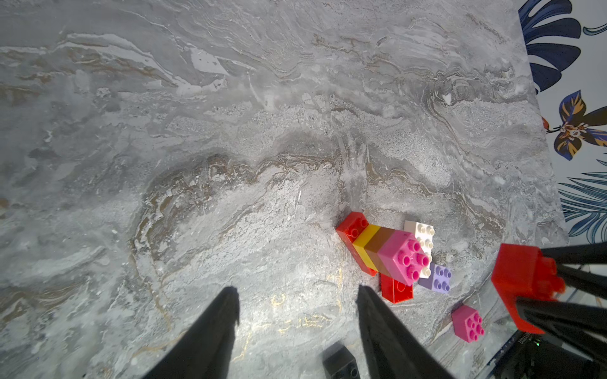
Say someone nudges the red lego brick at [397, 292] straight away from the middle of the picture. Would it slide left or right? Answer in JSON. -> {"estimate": "right"}
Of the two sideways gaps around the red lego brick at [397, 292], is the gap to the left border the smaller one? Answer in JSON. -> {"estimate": "no"}
